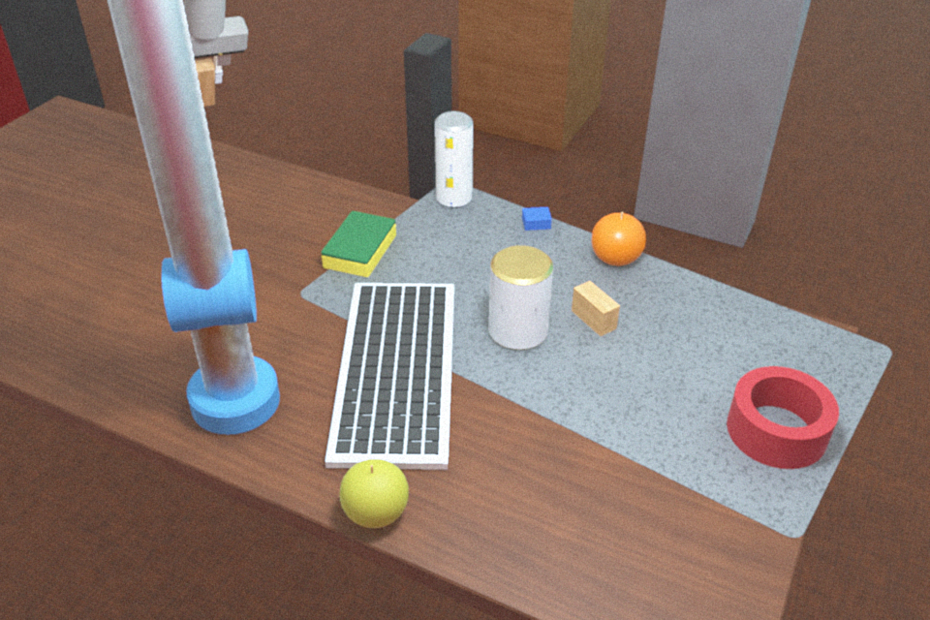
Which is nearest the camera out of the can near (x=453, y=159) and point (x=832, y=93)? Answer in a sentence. Comparing the can near (x=453, y=159) and point (x=832, y=93), the smaller distance from the camera belongs to the can near (x=453, y=159).
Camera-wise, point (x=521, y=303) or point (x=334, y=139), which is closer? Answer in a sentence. Of point (x=521, y=303) and point (x=334, y=139), the lower depth value goes to point (x=521, y=303).
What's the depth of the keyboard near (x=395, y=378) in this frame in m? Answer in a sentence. The estimated depth of the keyboard near (x=395, y=378) from the camera is 1.07 meters.
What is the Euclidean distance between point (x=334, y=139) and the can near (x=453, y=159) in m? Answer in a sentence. The distance separating point (x=334, y=139) and the can near (x=453, y=159) is roughly 1.77 meters.
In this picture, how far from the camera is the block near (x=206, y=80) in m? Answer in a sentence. From the lens, the block near (x=206, y=80) is about 1.14 meters away.
